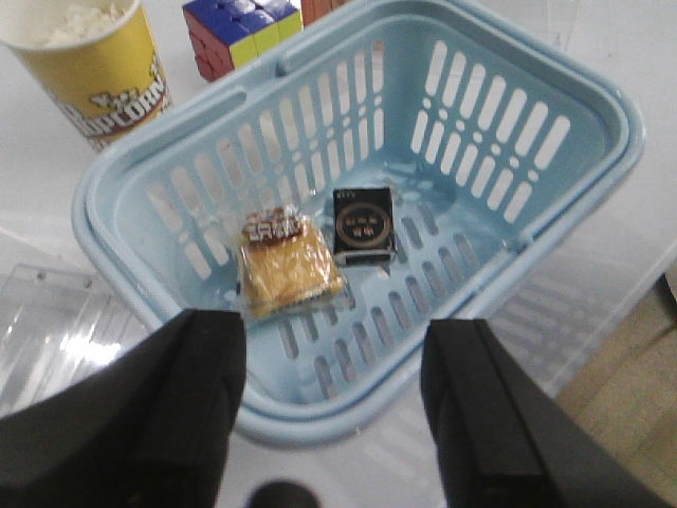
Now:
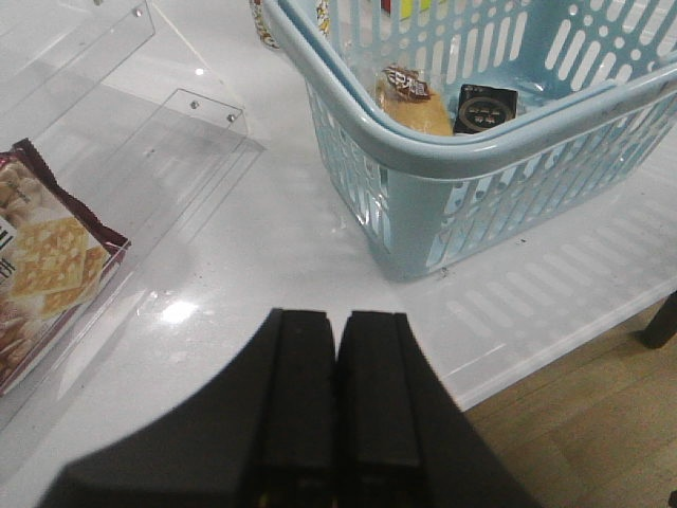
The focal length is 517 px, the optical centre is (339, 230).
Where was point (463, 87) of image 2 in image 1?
[335, 193]
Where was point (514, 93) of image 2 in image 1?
[387, 191]
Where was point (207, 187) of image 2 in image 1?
[80, 378]
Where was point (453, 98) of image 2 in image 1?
[328, 203]
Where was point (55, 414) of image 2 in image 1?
out of view
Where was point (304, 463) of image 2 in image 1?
on the gripper
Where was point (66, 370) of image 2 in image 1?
out of view
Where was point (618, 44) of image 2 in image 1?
[477, 139]
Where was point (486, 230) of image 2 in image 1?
hidden
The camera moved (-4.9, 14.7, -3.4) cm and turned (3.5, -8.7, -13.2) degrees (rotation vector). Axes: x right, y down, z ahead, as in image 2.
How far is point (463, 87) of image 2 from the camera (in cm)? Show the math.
In image 1: (335, 193)
Lens distortion: small
Corrected for the turn = (335, 193) rotated by (-3.5, 8.7, 13.2) degrees = (418, 233)
Disparity in y = 233 - 87 = 146 px
Pixels from centre = 233 - 230 = 3 px
Depth = (focal length · move down - pixels from centre · move ahead) / disparity = (517 · 14.7 - 3 · (-3.4)) / 146 = (7599.9 - (-10.2)) / 146 = 7610.1 / 146 = 52.1 cm
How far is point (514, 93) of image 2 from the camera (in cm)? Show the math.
In image 1: (387, 191)
Lens distortion: small
Corrected for the turn = (387, 191) rotated by (-3.5, 8.7, 13.2) degrees = (471, 243)
Disparity in y = 243 - 93 = 150 px
Pixels from centre = 243 - 230 = 13 px
Depth = (focal length · move down - pixels from centre · move ahead) / disparity = (517 · 14.7 - 13 · (-3.4)) / 150 = (7599.9 - (-44.2)) / 150 = 7644.1 / 150 = 51.0 cm
